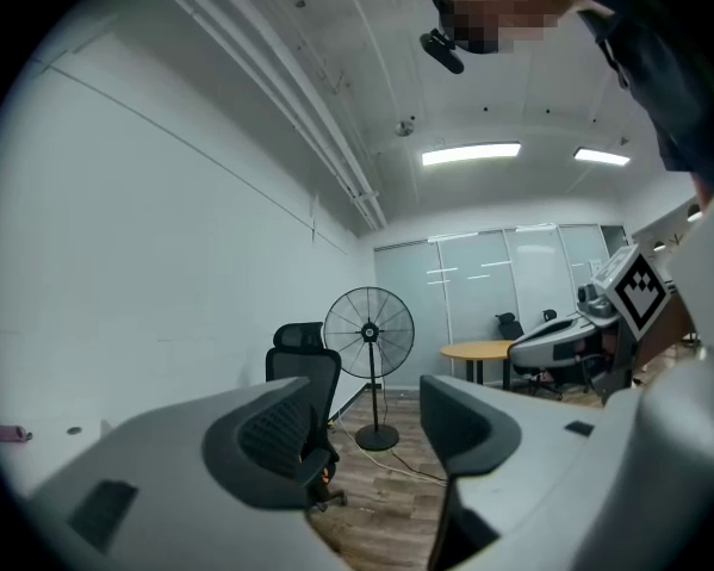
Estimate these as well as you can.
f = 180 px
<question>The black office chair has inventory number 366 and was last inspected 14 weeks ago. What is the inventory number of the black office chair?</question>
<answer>The black office chair's inventory number is 366.</answer>
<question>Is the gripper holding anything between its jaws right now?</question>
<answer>No, nothing is between them.</answer>
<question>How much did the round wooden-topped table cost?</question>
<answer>I can't tell what the table cost from a photo.</answer>
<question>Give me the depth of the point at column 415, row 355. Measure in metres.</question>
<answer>2.49m</answer>
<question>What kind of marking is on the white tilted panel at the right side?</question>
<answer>It has a black and white square pattern that looks like a printed tag.</answer>
